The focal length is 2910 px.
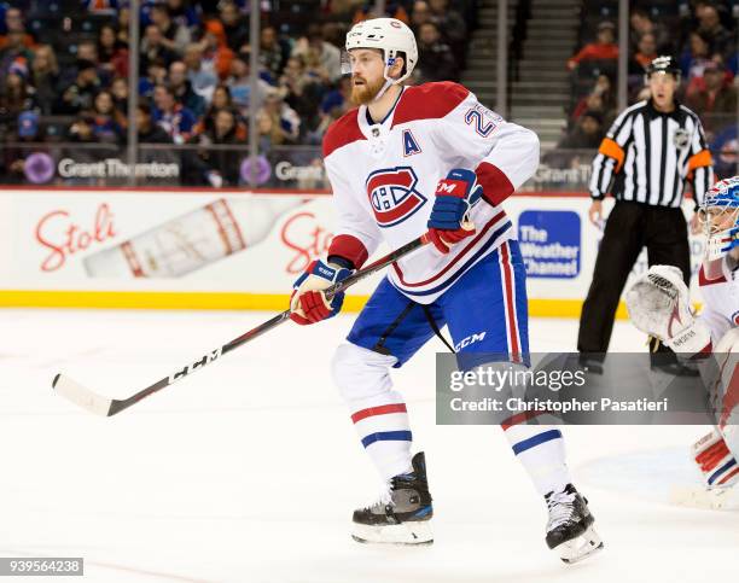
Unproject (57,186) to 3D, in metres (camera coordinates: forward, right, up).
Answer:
(16.56, -1.78, 0.60)

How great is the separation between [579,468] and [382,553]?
6.16 feet

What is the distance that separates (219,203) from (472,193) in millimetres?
10515

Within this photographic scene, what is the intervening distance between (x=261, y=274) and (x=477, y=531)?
32.7 feet

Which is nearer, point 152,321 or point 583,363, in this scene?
point 583,363

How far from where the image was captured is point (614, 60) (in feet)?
55.5

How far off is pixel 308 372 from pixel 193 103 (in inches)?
253

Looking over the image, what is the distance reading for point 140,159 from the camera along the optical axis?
660 inches

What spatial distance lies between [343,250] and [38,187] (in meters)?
10.2

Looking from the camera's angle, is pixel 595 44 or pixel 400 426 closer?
pixel 400 426

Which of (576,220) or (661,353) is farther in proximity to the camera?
(576,220)

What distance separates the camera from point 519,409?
19.0 feet

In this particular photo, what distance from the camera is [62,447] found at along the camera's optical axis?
27.9 feet

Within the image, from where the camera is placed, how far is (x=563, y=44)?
18.1 meters

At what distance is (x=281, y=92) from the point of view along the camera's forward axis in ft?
57.3

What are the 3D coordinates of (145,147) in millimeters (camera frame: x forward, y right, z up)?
(16859, -1299, 833)

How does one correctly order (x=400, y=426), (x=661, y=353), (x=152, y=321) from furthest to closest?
(x=152, y=321), (x=661, y=353), (x=400, y=426)

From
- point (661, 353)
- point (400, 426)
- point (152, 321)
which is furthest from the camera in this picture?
point (152, 321)

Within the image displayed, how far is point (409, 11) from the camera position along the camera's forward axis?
18.2 meters

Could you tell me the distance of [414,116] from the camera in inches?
243

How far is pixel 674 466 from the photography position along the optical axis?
314 inches

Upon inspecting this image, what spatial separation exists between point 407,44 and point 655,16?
11397mm

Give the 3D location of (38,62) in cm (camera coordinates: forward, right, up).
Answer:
(1872, -213, 148)
